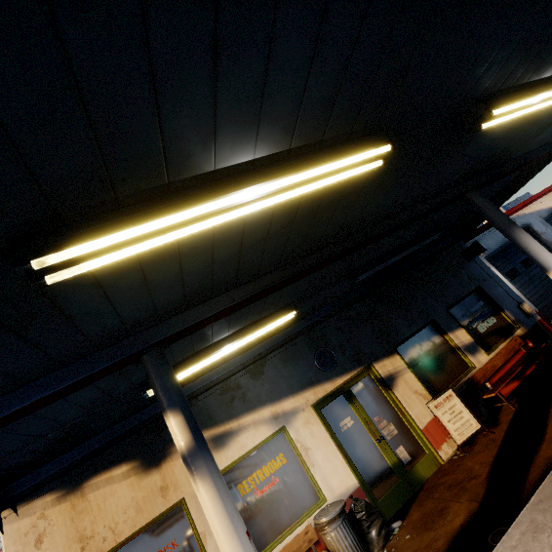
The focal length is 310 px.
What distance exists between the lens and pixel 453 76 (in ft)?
9.40

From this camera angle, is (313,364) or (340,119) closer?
(340,119)

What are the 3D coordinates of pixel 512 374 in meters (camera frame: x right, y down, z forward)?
(5.86, 2.42, 7.91)

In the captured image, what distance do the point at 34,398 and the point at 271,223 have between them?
285 cm

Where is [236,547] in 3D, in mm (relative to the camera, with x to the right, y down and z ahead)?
(-355, 2413, 2863)

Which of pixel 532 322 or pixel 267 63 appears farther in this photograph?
pixel 532 322

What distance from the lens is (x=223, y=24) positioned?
1.43 metres

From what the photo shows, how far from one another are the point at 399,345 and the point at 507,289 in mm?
4676

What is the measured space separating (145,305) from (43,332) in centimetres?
85

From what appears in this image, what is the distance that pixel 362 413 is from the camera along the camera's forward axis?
742 cm

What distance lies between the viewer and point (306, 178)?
2.66 metres

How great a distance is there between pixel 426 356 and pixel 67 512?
8412 mm

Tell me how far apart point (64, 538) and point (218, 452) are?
279cm

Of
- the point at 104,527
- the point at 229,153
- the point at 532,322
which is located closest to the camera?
the point at 229,153

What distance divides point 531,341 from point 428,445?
4531 mm

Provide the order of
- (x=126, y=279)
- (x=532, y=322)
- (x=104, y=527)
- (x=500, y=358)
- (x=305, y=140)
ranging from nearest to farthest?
(x=305, y=140), (x=126, y=279), (x=104, y=527), (x=500, y=358), (x=532, y=322)

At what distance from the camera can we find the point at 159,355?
11.7ft

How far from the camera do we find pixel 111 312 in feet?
9.44

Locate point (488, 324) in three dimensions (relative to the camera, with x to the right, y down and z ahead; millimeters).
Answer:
(6226, 1402, 9312)

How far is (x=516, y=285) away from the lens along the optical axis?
11.7 metres

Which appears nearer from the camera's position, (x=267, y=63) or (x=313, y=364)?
(x=267, y=63)

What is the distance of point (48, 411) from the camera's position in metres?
3.87

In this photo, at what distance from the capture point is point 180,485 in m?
6.07
